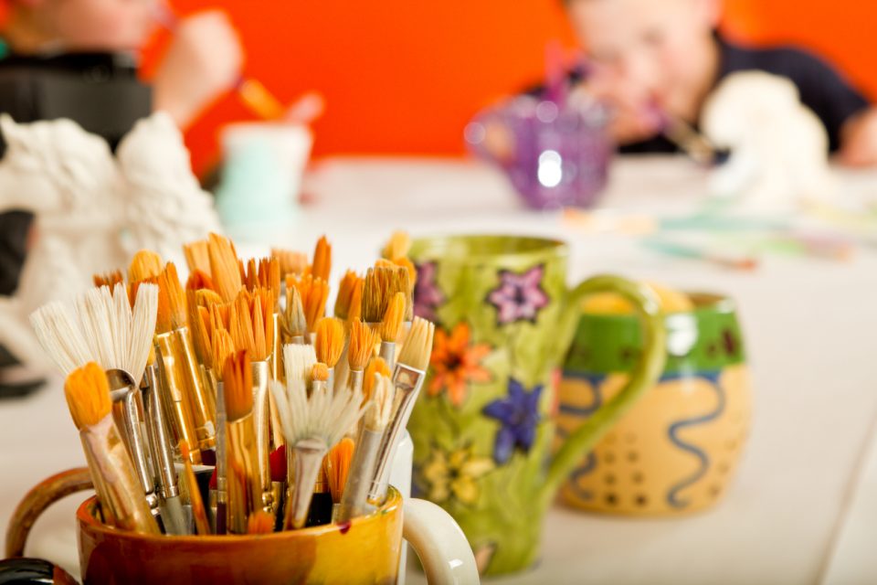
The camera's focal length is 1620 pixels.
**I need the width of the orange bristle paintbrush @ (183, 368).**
about 0.5 in

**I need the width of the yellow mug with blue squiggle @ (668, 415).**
about 3.7 in

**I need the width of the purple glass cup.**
about 4.2 in

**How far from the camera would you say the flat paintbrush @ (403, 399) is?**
about 19.9 in

